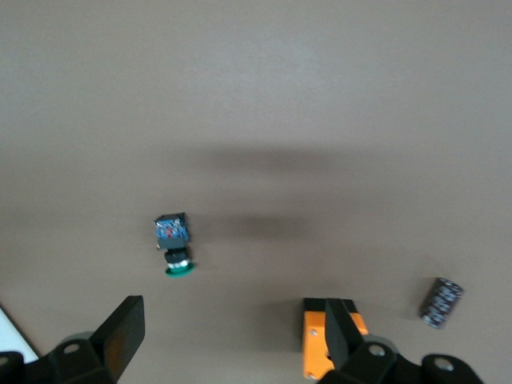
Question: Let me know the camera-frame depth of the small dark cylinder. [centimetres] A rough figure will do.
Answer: About 40 centimeters

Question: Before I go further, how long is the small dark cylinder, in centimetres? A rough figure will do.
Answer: About 7 centimeters

